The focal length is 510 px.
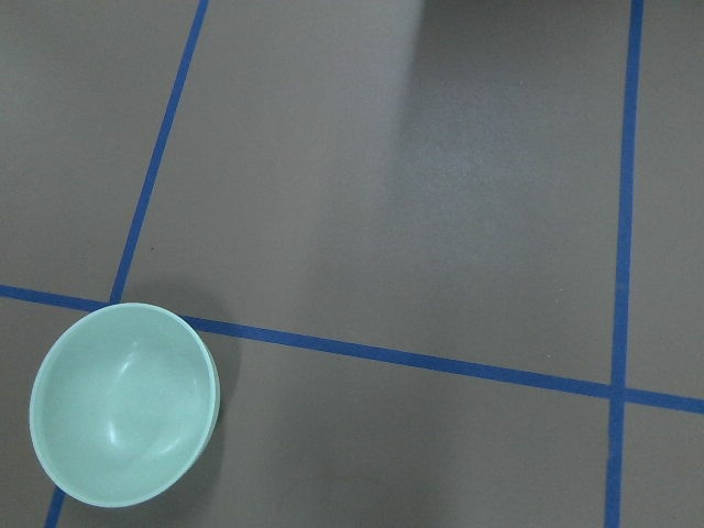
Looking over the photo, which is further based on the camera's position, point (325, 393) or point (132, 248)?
point (132, 248)

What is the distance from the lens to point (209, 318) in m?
0.421

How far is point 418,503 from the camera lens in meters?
0.367

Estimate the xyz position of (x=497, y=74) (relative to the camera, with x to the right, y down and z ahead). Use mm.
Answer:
(130, -168, 451)

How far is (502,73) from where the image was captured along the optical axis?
1.477 ft

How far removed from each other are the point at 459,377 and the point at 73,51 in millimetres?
486

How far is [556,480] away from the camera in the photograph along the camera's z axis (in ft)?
1.184

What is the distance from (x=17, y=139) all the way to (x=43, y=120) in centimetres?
3.1

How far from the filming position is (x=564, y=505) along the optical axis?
0.356m

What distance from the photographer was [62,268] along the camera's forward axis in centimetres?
44.8

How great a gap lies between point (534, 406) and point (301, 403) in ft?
0.570

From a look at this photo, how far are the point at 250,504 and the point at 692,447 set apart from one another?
320 millimetres

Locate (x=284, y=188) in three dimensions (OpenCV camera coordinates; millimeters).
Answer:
(-58, -65, 445)

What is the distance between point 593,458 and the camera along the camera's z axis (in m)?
0.362

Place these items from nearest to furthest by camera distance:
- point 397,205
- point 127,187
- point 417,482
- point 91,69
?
point 417,482 → point 397,205 → point 127,187 → point 91,69

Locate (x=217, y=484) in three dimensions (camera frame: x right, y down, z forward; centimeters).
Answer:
(-10.1, 16.7, 38.5)

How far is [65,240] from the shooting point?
45.5 centimetres

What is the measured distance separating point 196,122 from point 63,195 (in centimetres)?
13.9

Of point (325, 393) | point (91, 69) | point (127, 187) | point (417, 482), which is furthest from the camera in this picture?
point (91, 69)

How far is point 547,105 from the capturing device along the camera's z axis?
43.7cm

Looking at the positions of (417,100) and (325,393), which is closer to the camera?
(325,393)

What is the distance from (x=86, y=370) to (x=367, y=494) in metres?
0.233

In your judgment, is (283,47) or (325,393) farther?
(283,47)
